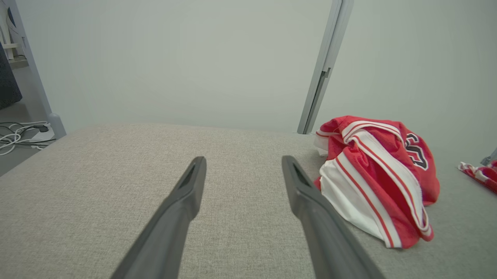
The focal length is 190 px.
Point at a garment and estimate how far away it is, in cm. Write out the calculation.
Pixel: (380, 174)
Edges: (369, 233), (382, 120)
Size in pixels = sqrt((382 - 369)^2 + (233 - 120)^2) = 114 px
Physical size: about 14.7 cm
Depth = focal length * physical size / size in pixels = 190 * 14.7 / 114 = 24.5 cm
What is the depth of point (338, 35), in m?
0.624
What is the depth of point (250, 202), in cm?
25.1
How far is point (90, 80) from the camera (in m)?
0.642
